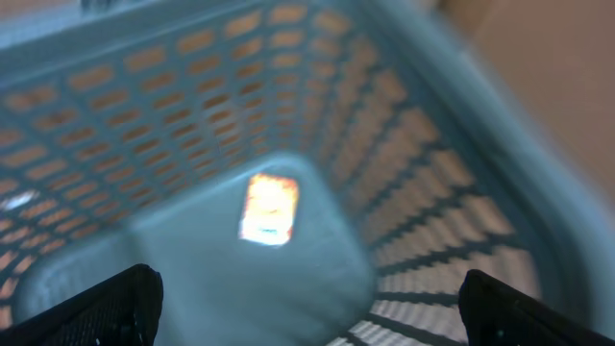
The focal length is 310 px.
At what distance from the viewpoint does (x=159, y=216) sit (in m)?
0.38

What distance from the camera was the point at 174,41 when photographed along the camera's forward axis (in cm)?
21.2

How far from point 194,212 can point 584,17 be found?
1.904ft

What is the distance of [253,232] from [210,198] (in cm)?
7.1

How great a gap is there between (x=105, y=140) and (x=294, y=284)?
0.24 meters

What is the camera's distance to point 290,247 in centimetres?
37.7

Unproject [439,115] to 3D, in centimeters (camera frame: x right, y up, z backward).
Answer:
(7.9, 3.5, -18.7)

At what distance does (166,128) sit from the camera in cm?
27.8

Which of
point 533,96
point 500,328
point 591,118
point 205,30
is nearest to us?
point 500,328

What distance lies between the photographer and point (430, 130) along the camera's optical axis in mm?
199

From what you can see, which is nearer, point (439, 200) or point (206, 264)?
point (439, 200)

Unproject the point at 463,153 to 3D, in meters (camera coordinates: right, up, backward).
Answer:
(0.091, 0.012, -0.183)

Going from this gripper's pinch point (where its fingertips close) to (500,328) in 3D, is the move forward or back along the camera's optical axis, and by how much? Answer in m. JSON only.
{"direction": "back", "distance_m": 0.018}

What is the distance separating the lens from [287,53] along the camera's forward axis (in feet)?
0.88

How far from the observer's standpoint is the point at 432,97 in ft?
0.61

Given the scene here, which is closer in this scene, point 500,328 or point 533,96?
point 500,328

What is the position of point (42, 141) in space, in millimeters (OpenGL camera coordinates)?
(-194, 24, -225)

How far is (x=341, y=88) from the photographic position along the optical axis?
27.2cm

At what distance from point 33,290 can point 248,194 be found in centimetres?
24.9

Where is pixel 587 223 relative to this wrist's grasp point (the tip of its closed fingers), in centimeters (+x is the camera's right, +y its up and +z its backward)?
(13.1, 1.1, -4.9)

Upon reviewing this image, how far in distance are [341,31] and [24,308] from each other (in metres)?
0.41

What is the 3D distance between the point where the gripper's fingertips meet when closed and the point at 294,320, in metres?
0.28

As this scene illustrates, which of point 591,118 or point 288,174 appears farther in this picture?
point 591,118

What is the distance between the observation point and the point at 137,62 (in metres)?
0.21

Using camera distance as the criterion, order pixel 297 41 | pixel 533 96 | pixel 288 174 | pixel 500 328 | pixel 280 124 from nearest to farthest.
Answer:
pixel 500 328 → pixel 297 41 → pixel 280 124 → pixel 288 174 → pixel 533 96

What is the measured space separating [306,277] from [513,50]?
512 millimetres

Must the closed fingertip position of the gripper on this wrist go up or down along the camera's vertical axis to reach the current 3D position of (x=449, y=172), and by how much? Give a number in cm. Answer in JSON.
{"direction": "up", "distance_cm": 3.5}
